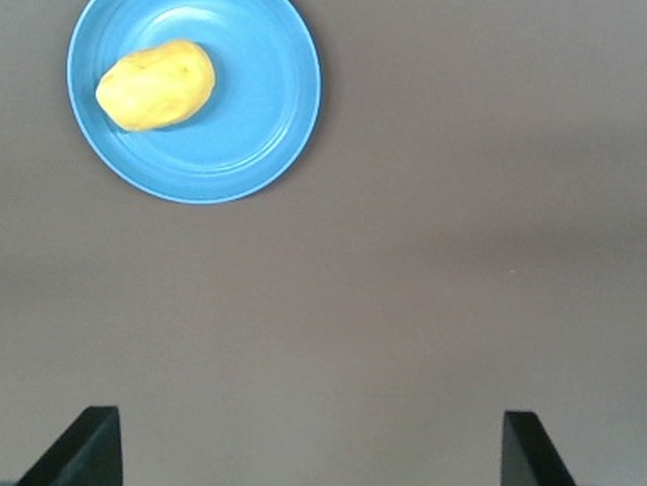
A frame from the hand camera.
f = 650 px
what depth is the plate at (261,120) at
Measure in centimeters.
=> 54.0 centimeters
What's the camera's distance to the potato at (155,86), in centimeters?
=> 48.6 centimeters
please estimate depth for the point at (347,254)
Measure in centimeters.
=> 58.9 centimeters
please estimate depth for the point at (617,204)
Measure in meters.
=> 0.569 meters
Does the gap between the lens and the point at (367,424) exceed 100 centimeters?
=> no
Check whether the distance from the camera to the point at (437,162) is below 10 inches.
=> no
